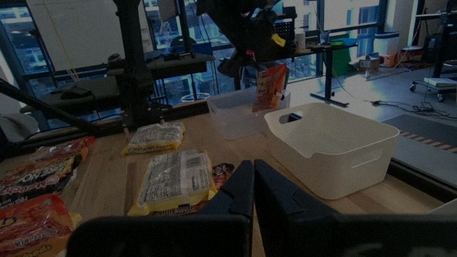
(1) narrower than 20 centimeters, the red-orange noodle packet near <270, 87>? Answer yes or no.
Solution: yes
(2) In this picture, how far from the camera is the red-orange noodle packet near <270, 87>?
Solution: 59.0 centimeters
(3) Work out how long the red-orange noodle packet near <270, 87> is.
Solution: 10.9 centimeters
